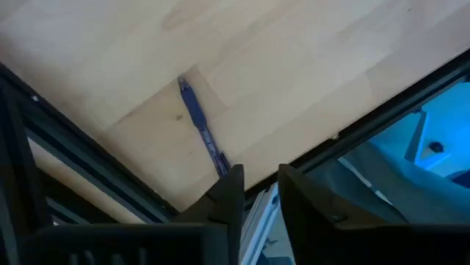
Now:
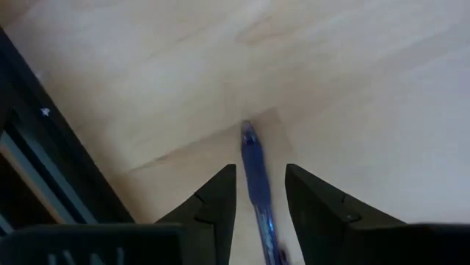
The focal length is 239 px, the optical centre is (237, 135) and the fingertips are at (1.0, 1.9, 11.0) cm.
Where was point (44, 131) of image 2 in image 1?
[46, 115]
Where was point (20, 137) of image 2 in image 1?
[36, 126]
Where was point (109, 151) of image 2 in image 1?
[89, 118]
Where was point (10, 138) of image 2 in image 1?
[30, 130]
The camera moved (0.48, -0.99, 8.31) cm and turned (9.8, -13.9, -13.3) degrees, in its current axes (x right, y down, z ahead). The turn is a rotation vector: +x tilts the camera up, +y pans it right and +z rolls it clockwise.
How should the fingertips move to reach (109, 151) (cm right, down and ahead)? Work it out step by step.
Match in image 1: (89, 118)
Lens distortion: small
Corrected for the turn = (89, 118) rotated by (-9.8, 13.9, 13.3) degrees = (163, 135)
Disparity in x = 163 − 109 = 54 px
Pixels from centre = 163 − 237 = -74 px
Depth = (focal length × move right − pixels from centre × move ahead) ÷ disparity = (239 × 0.48 − (-74) × 8.31) ÷ 54 = (114.72 − (-614.94)) ÷ 54 = 729.66 ÷ 54 = 13.5 cm
Right of the camera = (x − centre x) × depth ÷ focal length = (109 − 237) × 13.5 ÷ 239 = -7.2 cm
Down from the camera = (y − centre y) × depth ÷ focal length = (151 − 135) × 13.5 ÷ 239 = 0.9 cm
Offset = (right, down, depth) − fingertips = (-7.2, 0.9, 13.5) − (1.0, 1.9, 11.0) = (-8.2, -1.0, 2.5) cm
Would closing now pinch that exact spot? no
